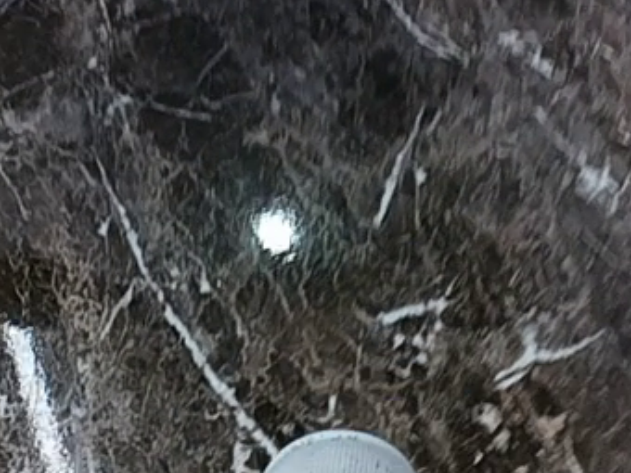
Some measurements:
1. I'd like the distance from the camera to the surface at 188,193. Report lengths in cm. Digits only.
36.7
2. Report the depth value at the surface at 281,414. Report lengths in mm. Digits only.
321
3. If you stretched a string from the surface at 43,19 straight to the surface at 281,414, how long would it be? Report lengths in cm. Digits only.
32.4
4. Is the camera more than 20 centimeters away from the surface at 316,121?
Yes.
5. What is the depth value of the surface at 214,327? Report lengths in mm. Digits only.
338
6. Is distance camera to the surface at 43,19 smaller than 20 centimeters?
No.
